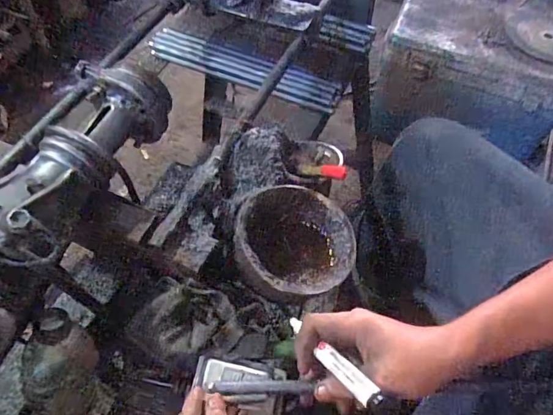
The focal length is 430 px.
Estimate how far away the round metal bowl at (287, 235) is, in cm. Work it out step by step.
Edge pixels: (232, 242), (355, 242)
Actual size ≈ 13.2 cm
Apparent size = 355 - 232 = 123 px
Depth = focal length * actual size / apparent size = 430 * 13.2 / 123 = 46.1 cm
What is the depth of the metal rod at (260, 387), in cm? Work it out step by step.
Edge pixels: (206, 388), (315, 386)
Actual size ≈ 9.7 cm
Apparent size = sqrt((315 - 206)^2 + (388 - 386)^2) = 109 px
Depth = focal length * actual size / apparent size = 430 * 9.7 / 109 = 38.3 cm
